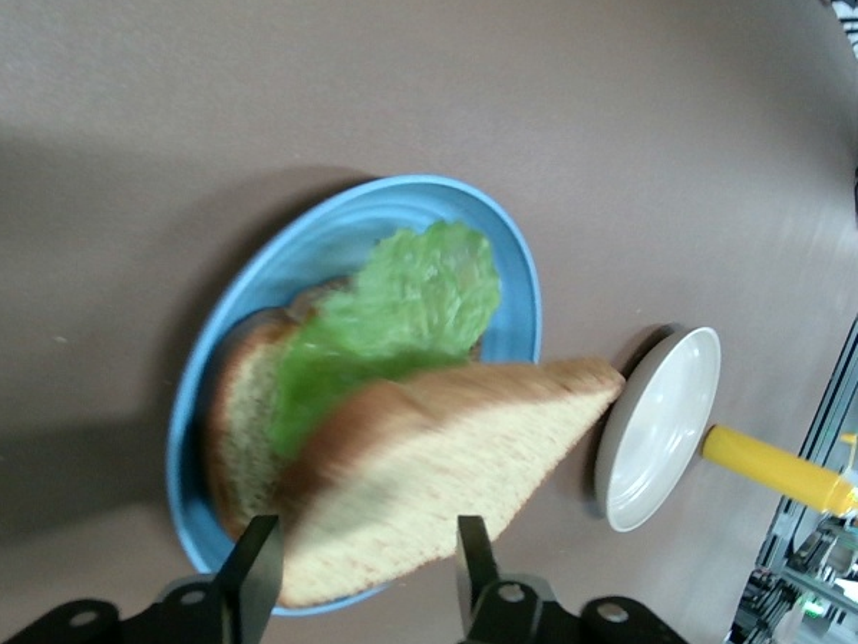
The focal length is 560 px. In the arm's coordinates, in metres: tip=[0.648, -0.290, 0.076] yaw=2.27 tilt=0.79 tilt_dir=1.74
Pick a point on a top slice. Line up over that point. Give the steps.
Top slice: pixel (428, 471)
Where the gripper would land: (345, 521)
Offset right in the picture ≈ 0.029 m
Offset up in the picture ≈ 0.007 m
Picture right, in the arm's axes = (cos(yaw), sin(yaw)) = (cos(2.27), sin(2.27)) = (-0.644, 0.765)
Picture up, in the arm's axes = (-sin(yaw), cos(yaw)) = (-0.765, -0.644)
Move = offset right * picture right + offset up * picture up = 0.029 * (-0.644, 0.765) + 0.007 * (-0.765, -0.644) = (-0.024, 0.018) m
Target = tip + move = (0.648, -0.290) + (-0.024, 0.018) = (0.624, -0.272) m
Length of the move = sqrt((-0.024)^2 + 0.018^2) = 0.030 m
Already lined up (within 0.02 m)? 0.030 >= 0.02, so no
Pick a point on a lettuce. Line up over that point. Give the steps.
Lettuce: pixel (399, 306)
Where the gripper would land: (345, 521)
Offset right in the picture ≈ 0.057 m
Offset up in the picture ≈ 0.043 m
Picture right, in the arm's axes = (cos(yaw), sin(yaw)) = (cos(2.27), sin(2.27)) = (-0.644, 0.765)
Picture up, in the arm's axes = (-sin(yaw), cos(yaw)) = (-0.765, -0.644)
Move = offset right * picture right + offset up * picture up = 0.057 * (-0.644, 0.765) + 0.043 * (-0.765, -0.644) = (-0.070, 0.016) m
Target = tip + move = (0.648, -0.290) + (-0.070, 0.016) = (0.578, -0.274) m
Length of the move = sqrt((-0.070)^2 + 0.016^2) = 0.072 m
Already lined up (within 0.02 m)? 0.072 >= 0.02, so no
